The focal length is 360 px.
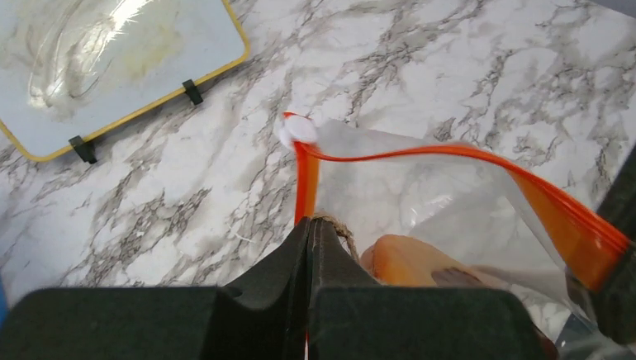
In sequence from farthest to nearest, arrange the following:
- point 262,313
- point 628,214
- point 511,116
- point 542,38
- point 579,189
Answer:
point 542,38
point 511,116
point 579,189
point 628,214
point 262,313

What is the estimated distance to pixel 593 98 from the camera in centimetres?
43.0

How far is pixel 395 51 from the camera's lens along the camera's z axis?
491 mm

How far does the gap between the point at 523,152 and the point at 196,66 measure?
0.412 metres

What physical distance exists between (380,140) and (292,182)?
0.117 metres

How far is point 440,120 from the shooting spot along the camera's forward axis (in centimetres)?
43.6

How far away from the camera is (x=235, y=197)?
0.417 m

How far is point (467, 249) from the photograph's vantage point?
1.251ft

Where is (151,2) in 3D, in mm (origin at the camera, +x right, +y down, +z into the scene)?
(-199, -211, 430)

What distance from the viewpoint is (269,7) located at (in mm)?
552

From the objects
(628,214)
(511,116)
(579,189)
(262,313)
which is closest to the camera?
(262,313)

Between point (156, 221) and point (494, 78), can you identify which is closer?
point (156, 221)

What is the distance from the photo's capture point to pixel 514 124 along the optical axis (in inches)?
16.70

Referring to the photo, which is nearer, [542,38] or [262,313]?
[262,313]

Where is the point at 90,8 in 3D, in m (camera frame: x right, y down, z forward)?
(-0.260, -0.196, 0.414)

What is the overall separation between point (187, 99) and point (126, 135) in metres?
0.090

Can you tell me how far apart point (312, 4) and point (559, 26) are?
356mm

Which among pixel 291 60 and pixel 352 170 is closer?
pixel 352 170

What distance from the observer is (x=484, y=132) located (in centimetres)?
42.3

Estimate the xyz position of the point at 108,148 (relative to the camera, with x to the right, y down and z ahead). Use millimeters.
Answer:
(-268, -41, 465)

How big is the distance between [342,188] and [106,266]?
0.273 metres

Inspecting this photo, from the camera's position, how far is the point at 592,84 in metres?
0.439

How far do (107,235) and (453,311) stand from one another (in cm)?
45.8
